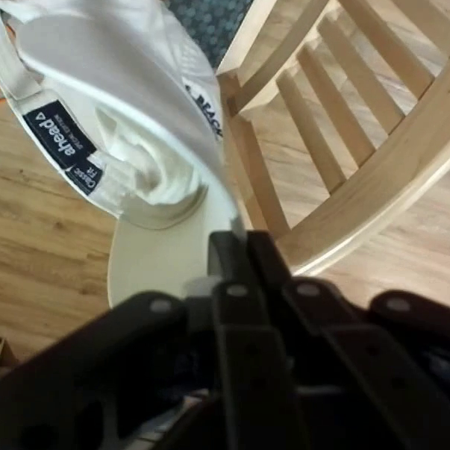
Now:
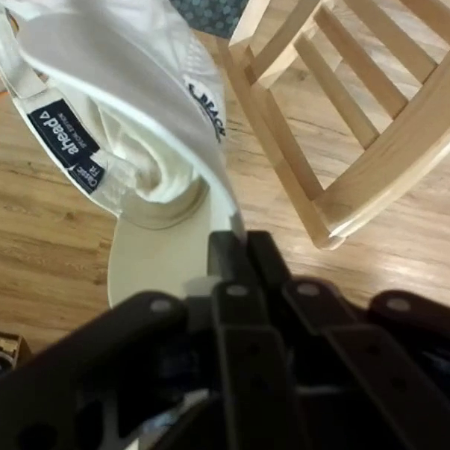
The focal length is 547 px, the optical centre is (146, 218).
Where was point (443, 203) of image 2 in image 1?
[435, 240]
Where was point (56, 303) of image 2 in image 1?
[41, 309]
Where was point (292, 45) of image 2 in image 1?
[274, 81]
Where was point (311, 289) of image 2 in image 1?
on the gripper
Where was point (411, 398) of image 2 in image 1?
on the gripper
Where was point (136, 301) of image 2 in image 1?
on the gripper
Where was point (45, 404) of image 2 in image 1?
on the gripper
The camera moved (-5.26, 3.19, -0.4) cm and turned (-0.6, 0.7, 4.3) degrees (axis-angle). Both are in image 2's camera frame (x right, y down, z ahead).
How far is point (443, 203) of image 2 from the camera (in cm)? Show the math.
Match in image 1: (435, 240)
Lens distortion: small
Corrected for the turn = (435, 240) rotated by (0.6, -0.7, -4.3) degrees = (427, 213)
Disparity in x = 427 − 443 = -16 px
Pixels from centre = 427 − 146 = 281 px
Depth = (focal length × move right − pixels from centre × move ahead) ÷ disparity = (547 × (-5.26) − 281 × (-0.4)) ÷ (-16) = (-2877.22 − (-112.4)) ÷ (-16) = -2764.82 ÷ (-16) = 172.8 cm
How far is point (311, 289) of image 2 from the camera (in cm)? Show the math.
Match in image 1: it moves with the camera, so can't triangulate
Depth by eye ≈ 12.9 cm
